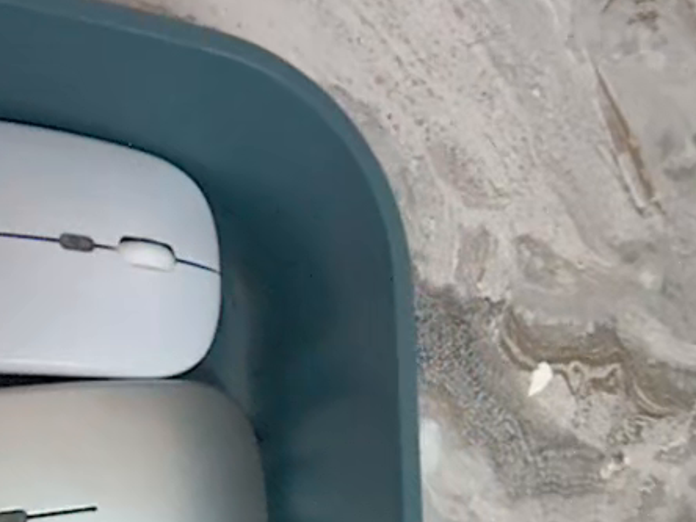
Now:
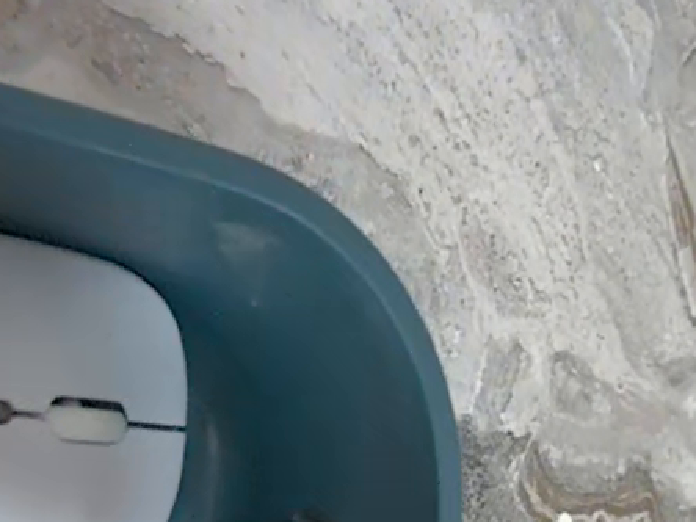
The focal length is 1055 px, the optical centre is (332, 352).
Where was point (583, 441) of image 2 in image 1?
[553, 306]
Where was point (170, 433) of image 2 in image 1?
[207, 272]
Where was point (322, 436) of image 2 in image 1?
[314, 254]
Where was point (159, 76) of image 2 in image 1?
hidden
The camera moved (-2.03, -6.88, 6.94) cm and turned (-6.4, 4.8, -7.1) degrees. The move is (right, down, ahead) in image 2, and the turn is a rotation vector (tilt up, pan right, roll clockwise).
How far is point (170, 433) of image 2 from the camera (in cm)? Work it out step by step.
Match in image 1: (207, 272)
Lens distortion: small
With the camera's turn undone = (207, 272) rotated by (6.4, -4.8, 7.1) degrees = (132, 129)
Disparity in y = 129 - 433 = -304 px
Pixels from centre = 129 - 352 = -223 px
Depth = (focal length * move down - pixels from centre * move ahead) / disparity = (1055 * (-6.88) - (-223) * 6.94) / (-304) = (-7258.4 - (-1547.62)) / (-304) = -5710.78 / (-304) = 18.8 cm
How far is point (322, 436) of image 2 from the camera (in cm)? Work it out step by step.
Match in image 1: (314, 254)
Lens distortion: small
With the camera's turn undone = (314, 254) rotated by (6.4, -4.8, 7.1) degrees = (244, 126)
Disparity in y = 126 - 436 = -310 px
Pixels from centre = 126 - 352 = -226 px
Depth = (focal length * move down - pixels from centre * move ahead) / disparity = (1055 * (-6.88) - (-226) * 6.94) / (-310) = (-7258.4 - (-1568.44)) / (-310) = -5689.96 / (-310) = 18.4 cm
